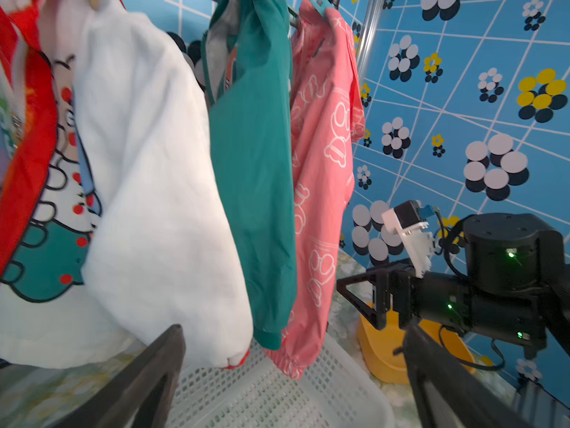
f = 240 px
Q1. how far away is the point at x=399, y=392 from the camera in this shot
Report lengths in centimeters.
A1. 52 centimeters

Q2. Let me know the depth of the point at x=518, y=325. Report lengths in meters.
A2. 0.23 meters

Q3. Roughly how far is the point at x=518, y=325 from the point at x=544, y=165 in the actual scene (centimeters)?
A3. 47 centimeters

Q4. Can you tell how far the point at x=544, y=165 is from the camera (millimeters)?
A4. 498 millimeters

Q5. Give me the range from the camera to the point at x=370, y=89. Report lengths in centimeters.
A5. 78 centimeters

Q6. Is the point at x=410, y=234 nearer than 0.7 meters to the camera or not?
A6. yes

